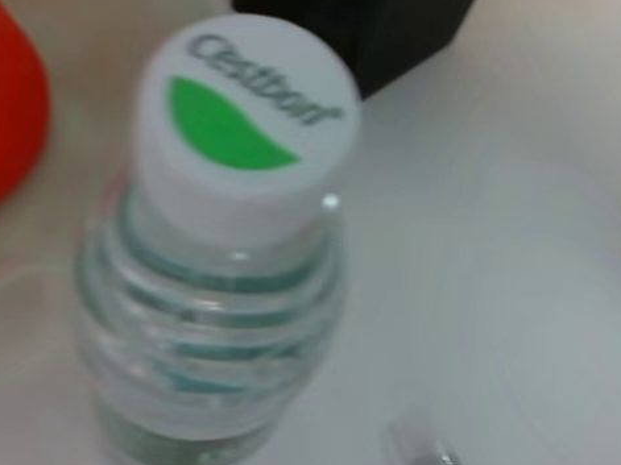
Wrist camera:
Nearer to camera: point (611,111), or point (455,436)? Point (455,436)
Find the bottle and give the pixel. Answer "not visible" if you can't see it. (223,241)
What's the distance from my viewpoint to point (604,315)? 12.2 inches
